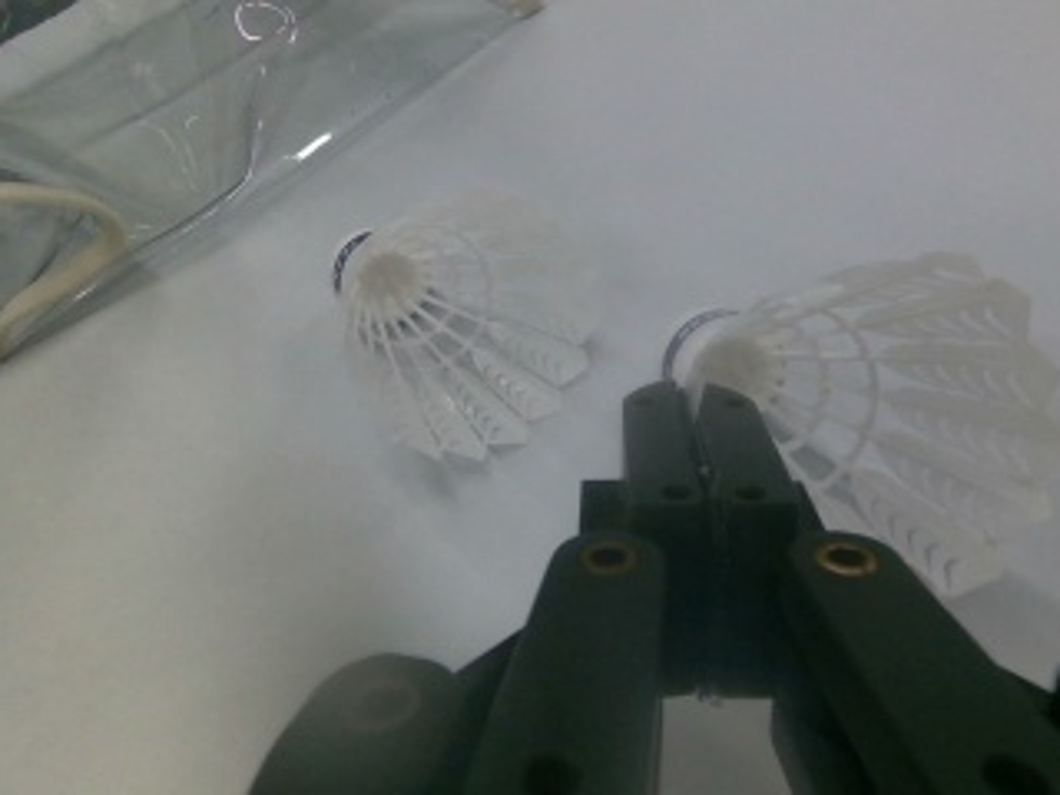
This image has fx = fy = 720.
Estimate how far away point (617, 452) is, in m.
0.172
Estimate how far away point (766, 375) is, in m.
0.152
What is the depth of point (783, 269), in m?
0.192
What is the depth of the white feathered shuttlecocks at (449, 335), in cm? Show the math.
Physical size ≈ 6.7 cm
Edge pixels: (360, 371), (581, 282)
Apparent size = sqrt((581 - 360)^2 + (371 - 282)^2) = 238 px
Depth = focal length * physical size / apparent size = 720 * 6.7 / 238 = 20.3 cm
